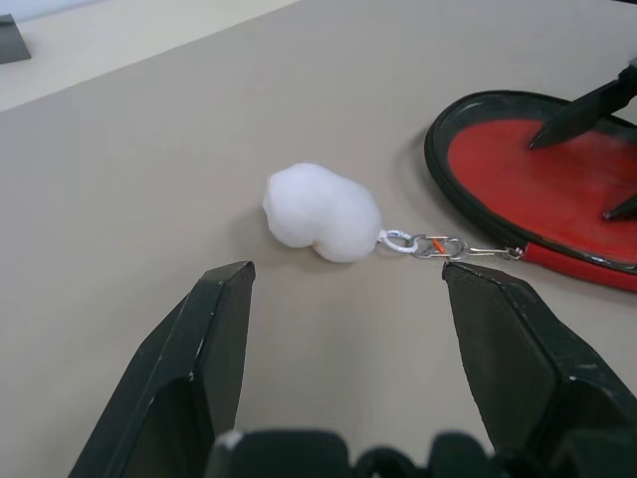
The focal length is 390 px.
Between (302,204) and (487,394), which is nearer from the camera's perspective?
(487,394)

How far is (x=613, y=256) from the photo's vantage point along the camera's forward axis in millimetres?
210

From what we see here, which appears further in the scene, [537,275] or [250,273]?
[537,275]

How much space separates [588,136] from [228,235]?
279 mm

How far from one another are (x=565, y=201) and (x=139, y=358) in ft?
0.856

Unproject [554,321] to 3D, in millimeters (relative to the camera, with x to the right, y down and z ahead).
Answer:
(41, 14, 68)

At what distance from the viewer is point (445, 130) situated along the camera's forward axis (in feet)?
0.927

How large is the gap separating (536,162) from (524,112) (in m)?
0.064

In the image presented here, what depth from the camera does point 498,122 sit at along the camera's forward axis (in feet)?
0.984

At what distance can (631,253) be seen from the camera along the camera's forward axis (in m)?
0.213

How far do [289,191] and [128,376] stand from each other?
14.6 cm

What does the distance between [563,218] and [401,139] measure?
0.128m

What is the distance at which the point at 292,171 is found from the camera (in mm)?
209

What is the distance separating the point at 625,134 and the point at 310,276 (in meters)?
0.272

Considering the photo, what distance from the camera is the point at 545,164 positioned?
0.883 ft

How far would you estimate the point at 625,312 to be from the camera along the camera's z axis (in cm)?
21.1

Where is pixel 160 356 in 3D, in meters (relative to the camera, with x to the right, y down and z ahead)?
(-0.026, 0.019, 0.063)

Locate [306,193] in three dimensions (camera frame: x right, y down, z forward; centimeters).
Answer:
(-0.6, -2.4, 19.8)

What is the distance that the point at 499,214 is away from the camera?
0.734 ft

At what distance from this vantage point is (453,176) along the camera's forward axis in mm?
243

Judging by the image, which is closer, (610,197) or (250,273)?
(250,273)
